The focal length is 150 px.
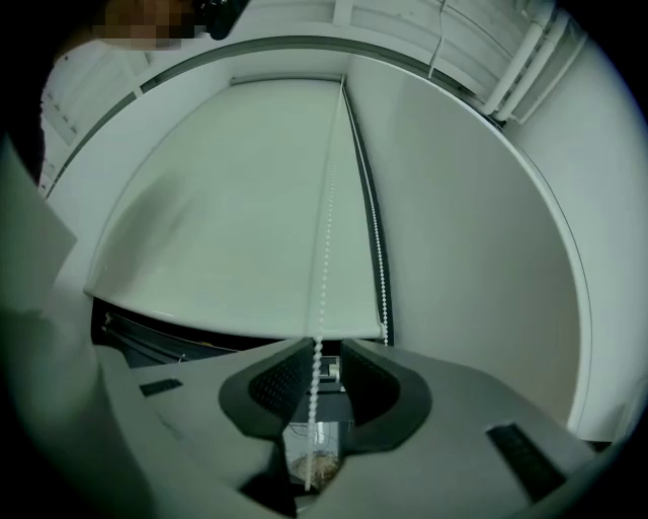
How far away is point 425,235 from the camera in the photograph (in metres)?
0.205

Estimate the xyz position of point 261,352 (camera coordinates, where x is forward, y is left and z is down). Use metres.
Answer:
(0.077, 0.036, 0.054)

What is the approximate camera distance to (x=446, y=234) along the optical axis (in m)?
0.167

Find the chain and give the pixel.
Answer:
(328, 237)

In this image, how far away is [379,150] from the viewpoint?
0.328 meters

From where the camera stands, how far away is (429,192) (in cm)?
18.9

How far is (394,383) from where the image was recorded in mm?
51

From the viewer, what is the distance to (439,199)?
17.2 cm

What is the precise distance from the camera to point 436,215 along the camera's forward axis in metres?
0.181

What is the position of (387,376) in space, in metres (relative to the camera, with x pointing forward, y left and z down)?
(0.057, -0.028, 0.054)

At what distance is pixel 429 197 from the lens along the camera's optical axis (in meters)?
0.190
